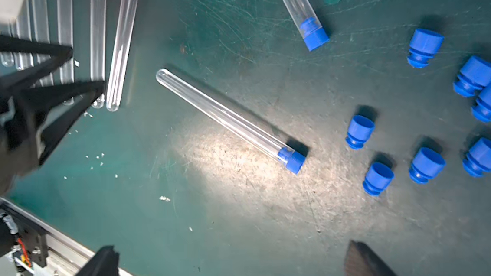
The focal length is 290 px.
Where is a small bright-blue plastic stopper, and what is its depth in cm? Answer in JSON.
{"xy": [360, 129], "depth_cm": 20.3}
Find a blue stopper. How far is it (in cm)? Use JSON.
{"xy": [478, 71], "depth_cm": 16.6}
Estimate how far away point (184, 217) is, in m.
0.322
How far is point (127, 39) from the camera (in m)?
0.314
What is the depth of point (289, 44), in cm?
22.9
